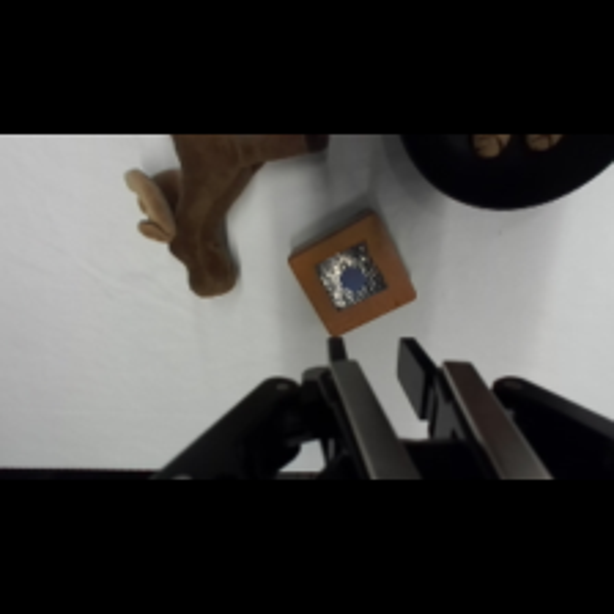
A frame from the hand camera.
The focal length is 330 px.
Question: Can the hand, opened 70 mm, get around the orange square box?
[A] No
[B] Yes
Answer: A

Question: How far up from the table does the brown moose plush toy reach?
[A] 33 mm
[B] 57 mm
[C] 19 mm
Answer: B

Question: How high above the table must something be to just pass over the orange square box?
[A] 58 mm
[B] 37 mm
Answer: B

